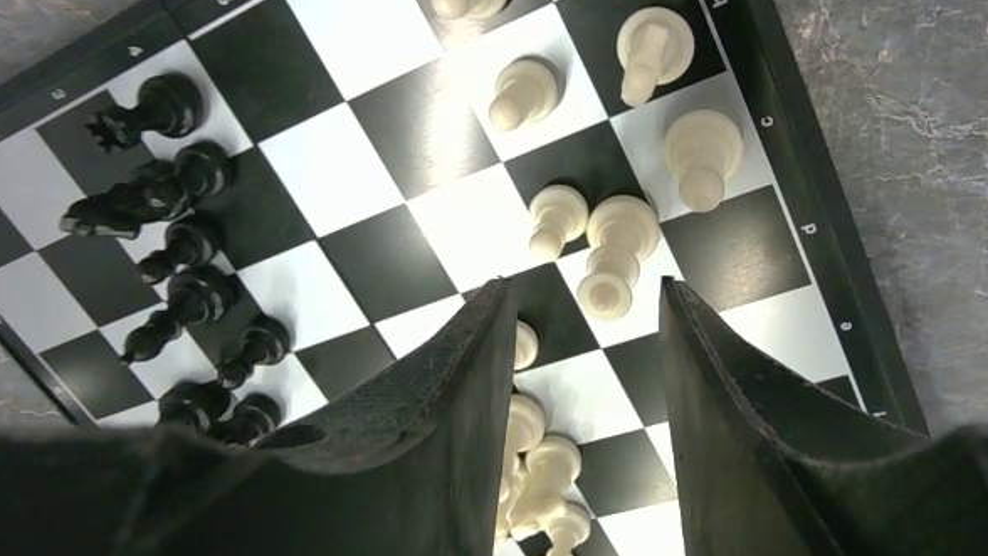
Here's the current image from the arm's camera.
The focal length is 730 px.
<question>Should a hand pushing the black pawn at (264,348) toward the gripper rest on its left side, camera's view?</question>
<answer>yes</answer>
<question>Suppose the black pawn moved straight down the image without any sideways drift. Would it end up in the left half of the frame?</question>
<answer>yes</answer>
